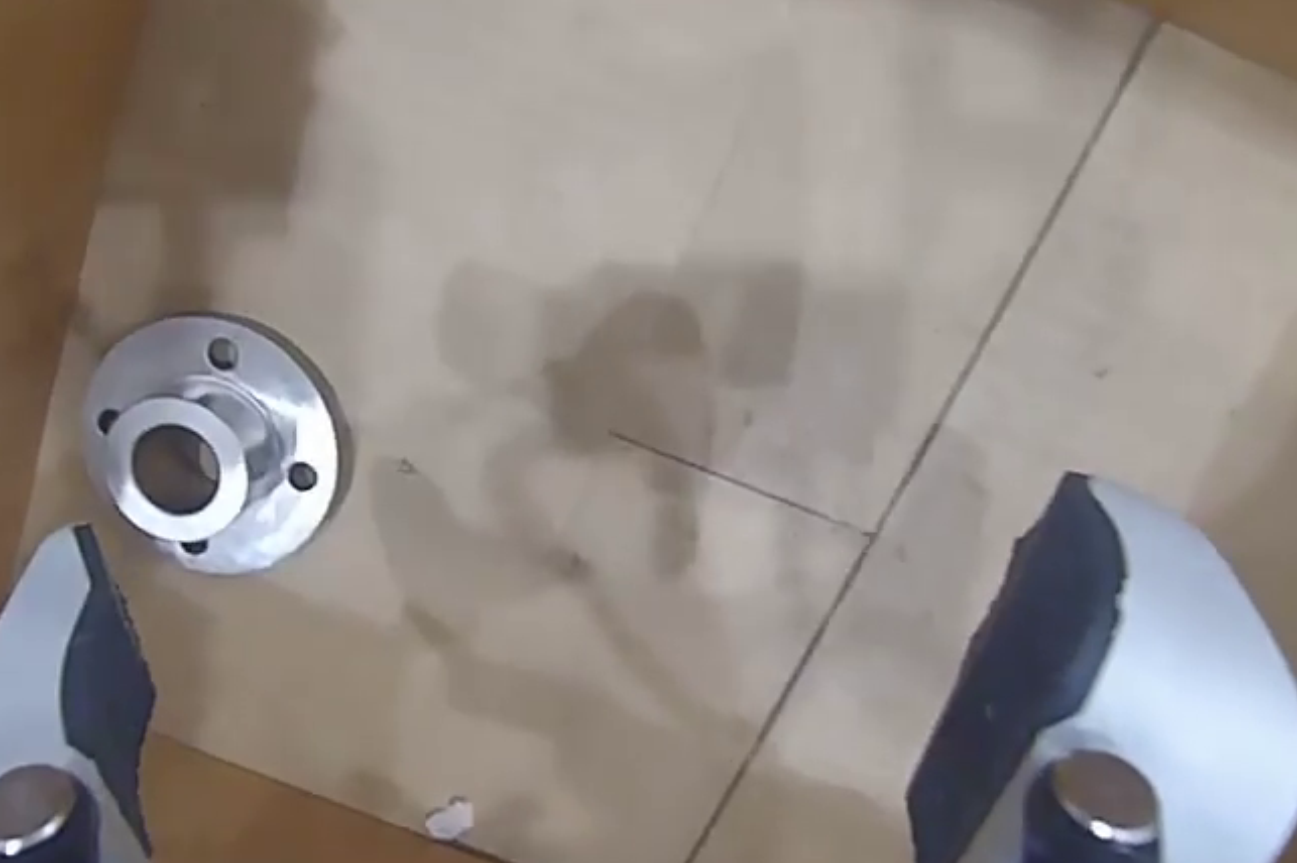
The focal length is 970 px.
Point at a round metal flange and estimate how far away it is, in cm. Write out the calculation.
Location: (212, 436)
Opposite edges: (118, 343), (311, 535)
Apparent size = sqrt((311 - 118)**2 + (535 - 343)**2) = 272 px
Physical size ~ 5.6 cm
Depth = focal length * physical size / apparent size = 970 * 5.6 / 272 = 20.0 cm
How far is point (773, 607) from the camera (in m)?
0.212
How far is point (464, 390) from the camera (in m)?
0.205
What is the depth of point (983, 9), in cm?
17.6
